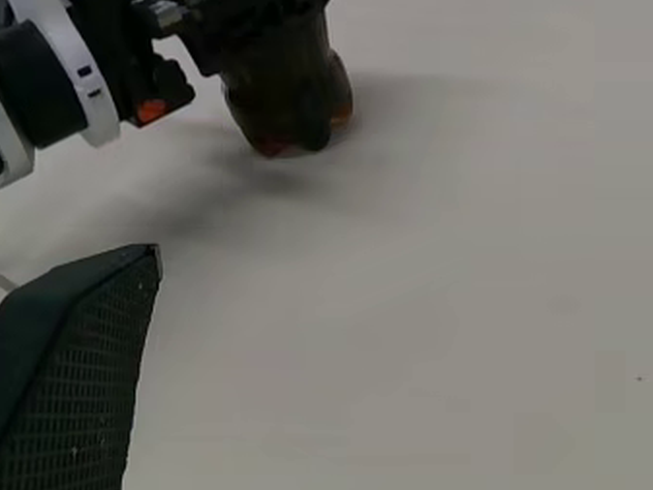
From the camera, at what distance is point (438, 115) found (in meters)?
0.349

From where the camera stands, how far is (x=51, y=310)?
0.076 meters

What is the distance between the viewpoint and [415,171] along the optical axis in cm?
32.5

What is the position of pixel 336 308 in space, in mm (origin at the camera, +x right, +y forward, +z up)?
(3, 281, -23)

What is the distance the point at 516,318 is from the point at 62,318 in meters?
0.197

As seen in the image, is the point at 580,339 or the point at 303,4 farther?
the point at 303,4

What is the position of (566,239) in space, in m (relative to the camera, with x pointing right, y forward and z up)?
(0.084, 0.268, 0.002)

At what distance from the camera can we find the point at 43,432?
0.222 feet

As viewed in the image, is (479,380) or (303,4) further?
(303,4)

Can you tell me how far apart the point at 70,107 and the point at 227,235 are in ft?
0.275

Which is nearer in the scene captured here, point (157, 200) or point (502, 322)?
point (502, 322)

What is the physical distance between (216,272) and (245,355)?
0.052 meters

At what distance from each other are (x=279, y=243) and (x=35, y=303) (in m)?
0.242

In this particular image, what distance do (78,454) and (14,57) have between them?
0.248 metres

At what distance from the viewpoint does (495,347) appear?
24.5cm

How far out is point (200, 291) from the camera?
12.28 inches

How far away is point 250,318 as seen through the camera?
291 millimetres

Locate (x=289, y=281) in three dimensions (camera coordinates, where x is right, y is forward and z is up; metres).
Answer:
(-0.014, 0.299, -0.014)

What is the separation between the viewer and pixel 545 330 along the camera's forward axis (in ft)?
0.796

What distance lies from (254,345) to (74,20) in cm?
14.4

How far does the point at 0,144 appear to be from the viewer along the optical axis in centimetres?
29.0
